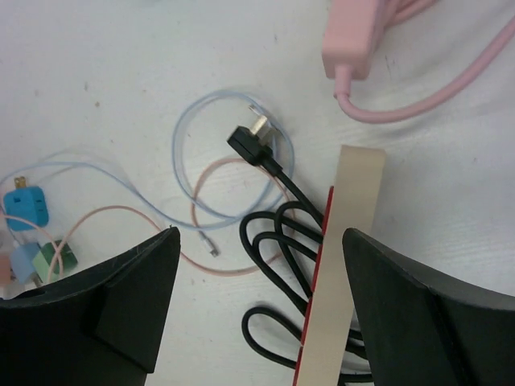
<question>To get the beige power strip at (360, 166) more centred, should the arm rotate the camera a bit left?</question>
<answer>no</answer>
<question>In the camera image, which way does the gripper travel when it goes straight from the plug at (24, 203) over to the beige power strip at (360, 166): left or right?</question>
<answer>right</answer>
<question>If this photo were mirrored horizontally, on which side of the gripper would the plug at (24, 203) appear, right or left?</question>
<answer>right</answer>
